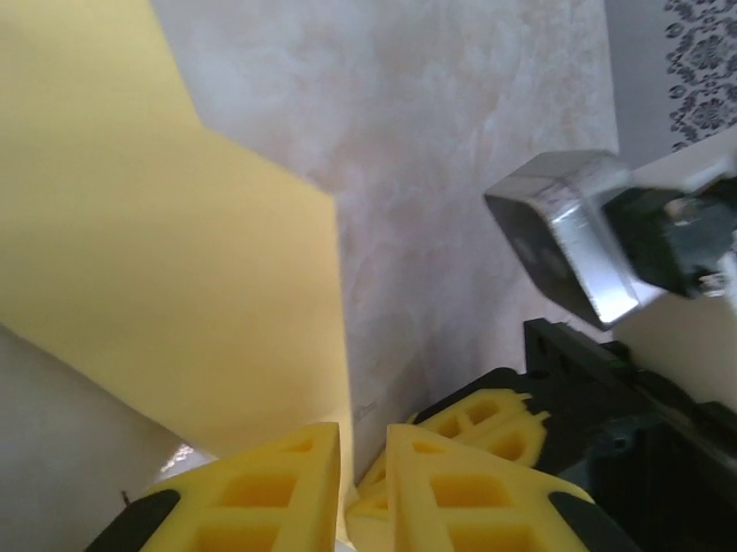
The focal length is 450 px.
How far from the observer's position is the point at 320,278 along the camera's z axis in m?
0.129

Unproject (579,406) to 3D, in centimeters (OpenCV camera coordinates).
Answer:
(5.4, 3.1, 11.1)

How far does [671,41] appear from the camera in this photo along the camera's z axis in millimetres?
449

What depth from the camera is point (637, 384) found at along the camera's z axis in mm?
121

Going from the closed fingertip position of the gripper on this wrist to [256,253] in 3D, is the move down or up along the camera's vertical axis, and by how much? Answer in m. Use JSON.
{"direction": "up", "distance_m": 0.041}

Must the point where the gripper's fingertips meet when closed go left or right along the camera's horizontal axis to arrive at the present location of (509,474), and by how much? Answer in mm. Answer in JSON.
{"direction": "right", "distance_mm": 22}

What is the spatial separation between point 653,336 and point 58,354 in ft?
0.460

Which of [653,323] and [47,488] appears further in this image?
[653,323]

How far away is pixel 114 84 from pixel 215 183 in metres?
0.027

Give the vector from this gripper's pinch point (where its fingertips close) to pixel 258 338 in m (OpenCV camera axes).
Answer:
(-0.026, -0.020, 0.019)

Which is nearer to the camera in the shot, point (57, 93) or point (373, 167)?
point (57, 93)

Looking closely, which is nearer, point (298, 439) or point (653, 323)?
point (298, 439)

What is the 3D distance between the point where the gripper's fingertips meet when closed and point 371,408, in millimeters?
53

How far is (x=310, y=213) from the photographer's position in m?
0.126

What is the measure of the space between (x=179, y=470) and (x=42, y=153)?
6.8cm

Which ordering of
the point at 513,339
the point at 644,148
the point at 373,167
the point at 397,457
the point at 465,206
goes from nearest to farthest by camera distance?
the point at 397,457 < the point at 373,167 < the point at 465,206 < the point at 513,339 < the point at 644,148

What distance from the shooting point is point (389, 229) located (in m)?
0.155

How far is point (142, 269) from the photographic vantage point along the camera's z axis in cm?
9.0

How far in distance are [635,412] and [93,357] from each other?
116 mm

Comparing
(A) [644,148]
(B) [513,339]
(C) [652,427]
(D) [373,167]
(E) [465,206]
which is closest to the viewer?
(C) [652,427]

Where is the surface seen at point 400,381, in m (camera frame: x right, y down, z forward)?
(0.014, 0.035, 0.159)

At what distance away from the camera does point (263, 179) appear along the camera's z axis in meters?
0.114

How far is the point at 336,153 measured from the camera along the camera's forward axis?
0.135 m

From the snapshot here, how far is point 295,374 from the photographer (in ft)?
0.399

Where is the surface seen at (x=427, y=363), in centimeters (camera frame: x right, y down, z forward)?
(2.5, 3.2, 17.3)

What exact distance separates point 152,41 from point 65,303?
0.182ft

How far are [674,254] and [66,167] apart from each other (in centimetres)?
11.4
